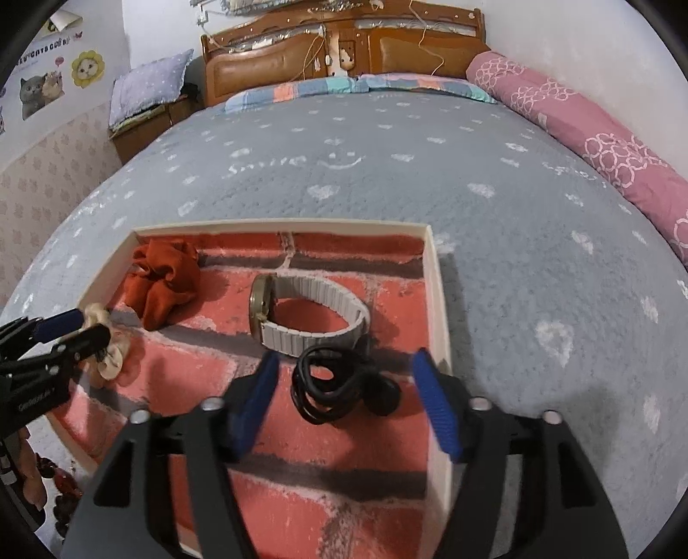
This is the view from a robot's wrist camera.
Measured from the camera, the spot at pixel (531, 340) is 154 mm away.
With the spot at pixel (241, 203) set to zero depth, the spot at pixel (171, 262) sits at -134 mm.
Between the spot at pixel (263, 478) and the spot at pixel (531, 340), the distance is 196 mm.
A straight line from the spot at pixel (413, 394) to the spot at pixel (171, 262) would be 199 mm long.
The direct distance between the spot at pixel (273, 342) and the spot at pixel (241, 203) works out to 231 mm.
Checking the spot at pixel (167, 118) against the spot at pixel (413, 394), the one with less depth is the spot at pixel (413, 394).
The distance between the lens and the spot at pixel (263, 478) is 112 mm.
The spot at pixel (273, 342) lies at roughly 147 mm from the camera.
